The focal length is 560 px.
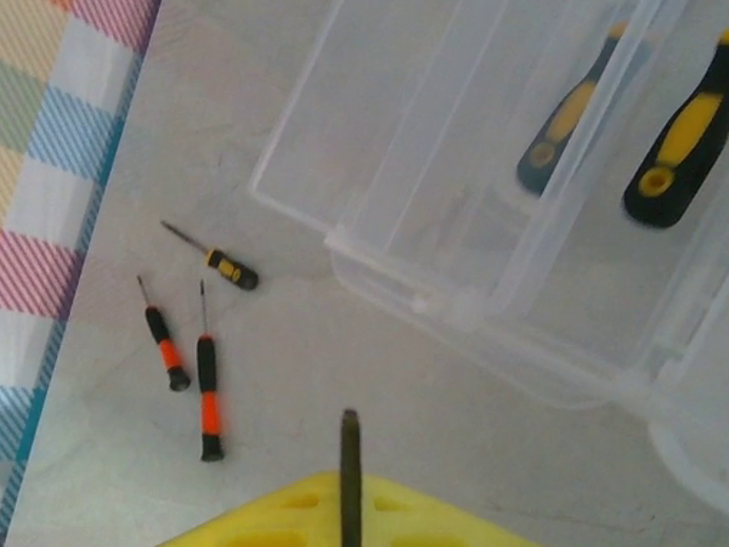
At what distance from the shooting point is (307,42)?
1.478 ft

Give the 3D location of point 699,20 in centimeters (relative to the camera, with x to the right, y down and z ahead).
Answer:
(14.9, -11.2, 25.9)

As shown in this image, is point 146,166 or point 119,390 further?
point 146,166

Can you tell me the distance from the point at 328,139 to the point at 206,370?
190mm

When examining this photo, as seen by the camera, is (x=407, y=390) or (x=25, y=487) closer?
(x=407, y=390)

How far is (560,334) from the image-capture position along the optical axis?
0.261 m

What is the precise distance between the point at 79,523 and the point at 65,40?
526mm

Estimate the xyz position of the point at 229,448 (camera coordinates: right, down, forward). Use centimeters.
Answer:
(-9.4, 12.2, 38.4)

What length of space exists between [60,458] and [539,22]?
55.8cm

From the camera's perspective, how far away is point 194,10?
23.56 inches

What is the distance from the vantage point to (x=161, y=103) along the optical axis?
0.593m

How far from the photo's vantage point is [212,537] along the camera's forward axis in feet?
0.220

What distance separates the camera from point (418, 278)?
0.534ft

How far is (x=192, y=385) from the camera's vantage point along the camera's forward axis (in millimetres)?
431

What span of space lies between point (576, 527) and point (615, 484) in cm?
2.5

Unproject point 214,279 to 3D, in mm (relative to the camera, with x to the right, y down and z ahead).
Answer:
(-121, 5, 449)

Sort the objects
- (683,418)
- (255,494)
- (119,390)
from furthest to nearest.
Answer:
(119,390), (255,494), (683,418)

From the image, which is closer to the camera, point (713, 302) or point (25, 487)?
point (713, 302)

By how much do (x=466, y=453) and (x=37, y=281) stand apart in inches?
22.50

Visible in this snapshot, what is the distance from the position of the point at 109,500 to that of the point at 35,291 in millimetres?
298

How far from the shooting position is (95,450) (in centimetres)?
49.9

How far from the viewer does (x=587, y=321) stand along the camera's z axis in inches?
10.04

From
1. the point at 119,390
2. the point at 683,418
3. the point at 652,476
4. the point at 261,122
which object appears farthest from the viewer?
the point at 119,390
